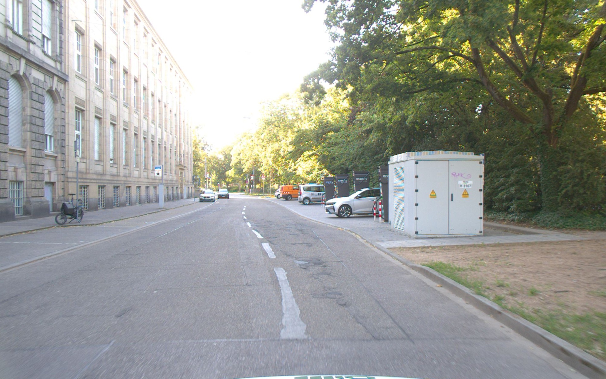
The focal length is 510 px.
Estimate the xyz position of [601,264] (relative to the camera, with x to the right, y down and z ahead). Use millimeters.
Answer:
(5048, 1278, 8777)

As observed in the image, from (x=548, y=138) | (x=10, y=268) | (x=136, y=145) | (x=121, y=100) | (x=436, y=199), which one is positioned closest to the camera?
(x=10, y=268)

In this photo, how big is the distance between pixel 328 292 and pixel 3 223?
17.0m

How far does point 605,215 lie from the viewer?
16.0m

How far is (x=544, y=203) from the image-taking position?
18.0m

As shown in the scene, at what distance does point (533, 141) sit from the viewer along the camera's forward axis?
19655 millimetres

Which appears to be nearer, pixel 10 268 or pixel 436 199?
pixel 10 268

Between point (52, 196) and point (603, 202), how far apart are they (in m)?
24.1

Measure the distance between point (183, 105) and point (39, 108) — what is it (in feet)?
152

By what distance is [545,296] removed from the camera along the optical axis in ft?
22.1

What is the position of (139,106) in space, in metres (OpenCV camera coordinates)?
(-14.19, -6.46, 43.05)

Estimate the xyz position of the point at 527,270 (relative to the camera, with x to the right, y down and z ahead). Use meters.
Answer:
(3.74, 1.36, 8.70)

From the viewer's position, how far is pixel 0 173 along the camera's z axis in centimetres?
1997

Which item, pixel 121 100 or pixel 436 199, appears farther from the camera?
pixel 121 100

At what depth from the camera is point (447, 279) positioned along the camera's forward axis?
800cm

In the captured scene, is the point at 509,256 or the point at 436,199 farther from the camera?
the point at 436,199

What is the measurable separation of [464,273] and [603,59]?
366 inches

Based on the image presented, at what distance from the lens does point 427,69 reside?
20496 millimetres

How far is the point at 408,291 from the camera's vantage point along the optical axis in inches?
297

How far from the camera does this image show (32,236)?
16159 millimetres

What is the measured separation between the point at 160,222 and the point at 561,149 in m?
17.1

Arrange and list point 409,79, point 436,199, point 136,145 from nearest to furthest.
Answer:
1. point 436,199
2. point 409,79
3. point 136,145

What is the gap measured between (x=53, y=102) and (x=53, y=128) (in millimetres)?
1280
